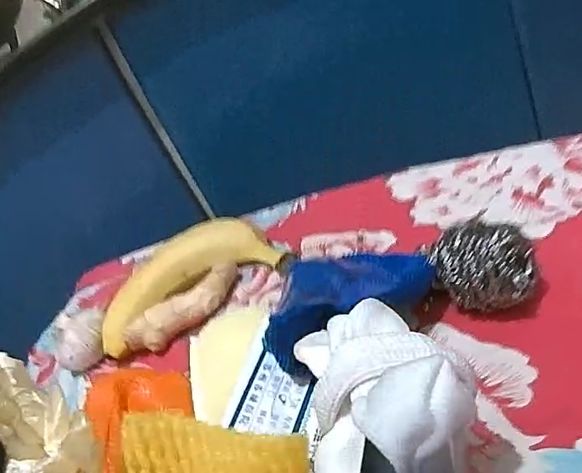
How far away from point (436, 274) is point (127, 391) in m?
0.173

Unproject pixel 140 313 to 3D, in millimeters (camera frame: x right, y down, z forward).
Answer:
(-111, 52, 358)

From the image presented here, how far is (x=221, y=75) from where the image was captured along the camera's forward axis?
0.559 metres

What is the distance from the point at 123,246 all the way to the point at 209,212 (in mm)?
116

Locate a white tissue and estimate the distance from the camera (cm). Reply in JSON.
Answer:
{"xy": [400, 391], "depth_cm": 11.2}

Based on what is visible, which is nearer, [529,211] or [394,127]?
[529,211]

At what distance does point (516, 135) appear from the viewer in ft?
2.225

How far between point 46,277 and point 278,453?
54.3 cm

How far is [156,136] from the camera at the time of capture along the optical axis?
0.573 meters

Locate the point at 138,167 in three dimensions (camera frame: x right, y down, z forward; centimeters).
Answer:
(-18.1, -8.3, 58.3)

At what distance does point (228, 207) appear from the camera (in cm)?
63.0

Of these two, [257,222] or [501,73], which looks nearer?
[257,222]

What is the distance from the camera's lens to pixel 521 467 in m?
0.164

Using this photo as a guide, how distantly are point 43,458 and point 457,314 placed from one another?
19.7cm

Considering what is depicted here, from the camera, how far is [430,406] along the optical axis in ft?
0.353

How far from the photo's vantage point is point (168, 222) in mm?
620

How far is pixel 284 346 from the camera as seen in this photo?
8.35 inches

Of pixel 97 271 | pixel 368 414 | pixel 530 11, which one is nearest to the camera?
pixel 368 414
